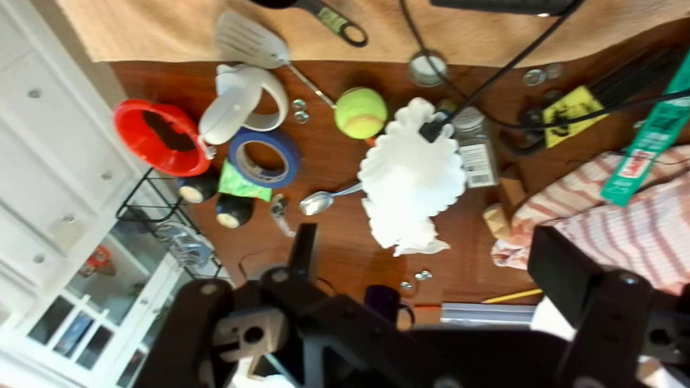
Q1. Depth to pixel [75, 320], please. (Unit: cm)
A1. Roughly 135 cm.

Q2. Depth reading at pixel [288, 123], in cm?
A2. Roughly 58 cm.

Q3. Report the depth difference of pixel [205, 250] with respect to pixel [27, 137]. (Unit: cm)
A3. Roughly 30 cm.

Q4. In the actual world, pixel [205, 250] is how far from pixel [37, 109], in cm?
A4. Roughly 79 cm.

